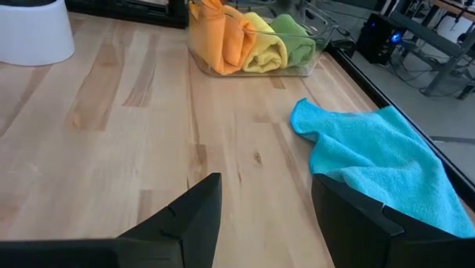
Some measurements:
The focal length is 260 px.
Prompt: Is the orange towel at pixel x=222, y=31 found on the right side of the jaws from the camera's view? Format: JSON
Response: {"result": false}

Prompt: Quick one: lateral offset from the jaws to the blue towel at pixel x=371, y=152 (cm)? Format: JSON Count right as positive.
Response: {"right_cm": 16.1}

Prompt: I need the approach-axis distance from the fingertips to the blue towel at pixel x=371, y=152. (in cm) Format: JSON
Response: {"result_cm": 23.3}

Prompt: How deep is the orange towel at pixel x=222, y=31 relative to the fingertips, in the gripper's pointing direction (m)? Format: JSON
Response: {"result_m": 0.317}

